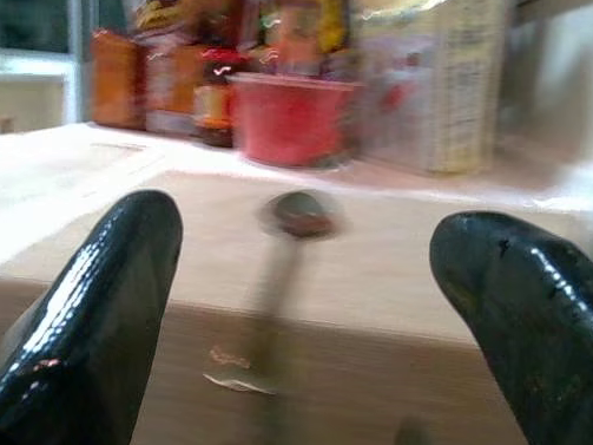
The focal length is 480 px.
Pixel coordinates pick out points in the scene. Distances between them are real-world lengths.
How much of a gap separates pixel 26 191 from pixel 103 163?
0.364 ft

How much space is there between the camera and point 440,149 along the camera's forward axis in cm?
50.0

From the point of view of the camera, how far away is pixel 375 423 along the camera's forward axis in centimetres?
18.9

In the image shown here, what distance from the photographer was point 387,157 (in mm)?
555

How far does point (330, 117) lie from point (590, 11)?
0.266 meters

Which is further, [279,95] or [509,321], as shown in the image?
[279,95]

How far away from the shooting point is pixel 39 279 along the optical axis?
0.188 meters

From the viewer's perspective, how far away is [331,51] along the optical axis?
57.2 cm

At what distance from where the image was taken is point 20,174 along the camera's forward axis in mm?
342

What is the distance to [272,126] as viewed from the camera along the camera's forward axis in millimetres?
462

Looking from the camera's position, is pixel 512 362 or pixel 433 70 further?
pixel 433 70

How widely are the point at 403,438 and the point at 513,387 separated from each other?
122 mm

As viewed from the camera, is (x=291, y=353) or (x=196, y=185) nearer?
(x=291, y=353)

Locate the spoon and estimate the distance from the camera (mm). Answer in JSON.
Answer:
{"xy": [296, 222], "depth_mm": 276}

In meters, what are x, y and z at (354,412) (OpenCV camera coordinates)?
(0.022, 0.073, 0.188)

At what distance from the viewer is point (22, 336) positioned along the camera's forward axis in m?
0.059

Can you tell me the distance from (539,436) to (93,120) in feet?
2.183

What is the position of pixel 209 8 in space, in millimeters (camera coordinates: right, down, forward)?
(-107, -262, 565)
